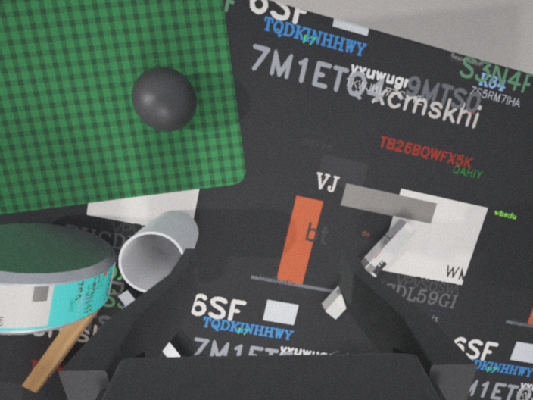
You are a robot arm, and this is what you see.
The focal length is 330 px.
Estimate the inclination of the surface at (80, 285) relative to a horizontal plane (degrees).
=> 58 deg
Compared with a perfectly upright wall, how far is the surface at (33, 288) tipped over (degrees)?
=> 61 deg
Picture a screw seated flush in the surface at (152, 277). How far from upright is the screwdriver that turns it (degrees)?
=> 90 deg
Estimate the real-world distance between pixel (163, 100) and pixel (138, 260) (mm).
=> 101 mm
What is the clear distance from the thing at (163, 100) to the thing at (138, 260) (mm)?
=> 56 mm
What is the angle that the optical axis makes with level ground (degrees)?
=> 79 deg
